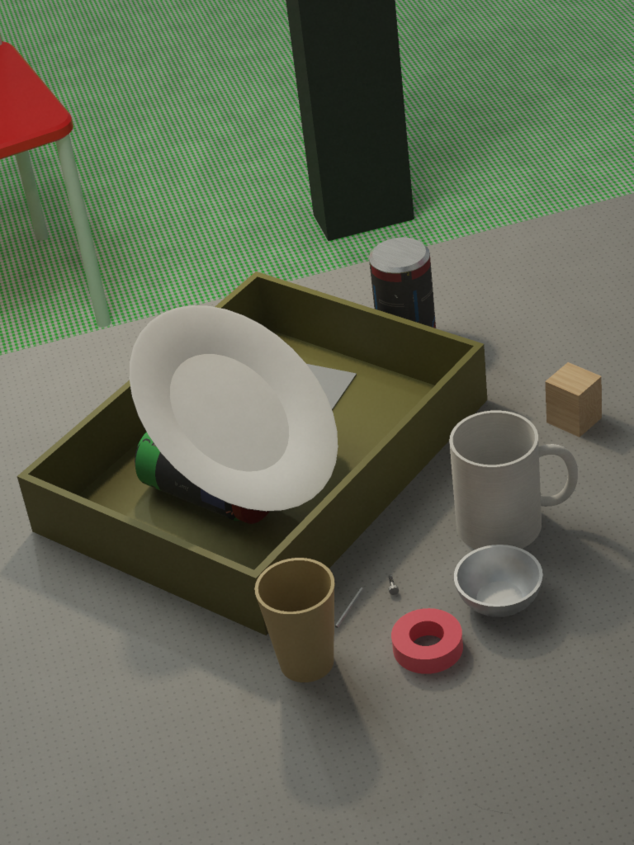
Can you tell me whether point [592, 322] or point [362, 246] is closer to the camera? point [592, 322]
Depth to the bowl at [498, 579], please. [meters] about 1.71 metres
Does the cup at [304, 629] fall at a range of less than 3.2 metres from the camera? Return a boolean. true
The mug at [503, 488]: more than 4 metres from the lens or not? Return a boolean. false
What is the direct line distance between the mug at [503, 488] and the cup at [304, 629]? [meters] about 0.25 metres
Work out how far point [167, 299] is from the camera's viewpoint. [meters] about 3.66 metres
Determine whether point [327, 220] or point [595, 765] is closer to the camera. point [595, 765]
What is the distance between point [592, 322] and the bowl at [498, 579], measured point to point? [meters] about 0.43 metres
